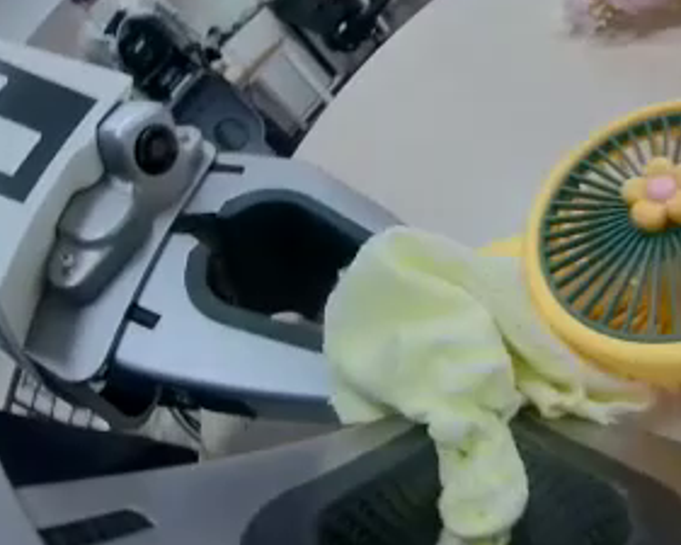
What's the depth of pixel 473,521 in this frame? Report lengths in mm.
Answer: 86 mm
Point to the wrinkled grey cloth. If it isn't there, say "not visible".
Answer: not visible
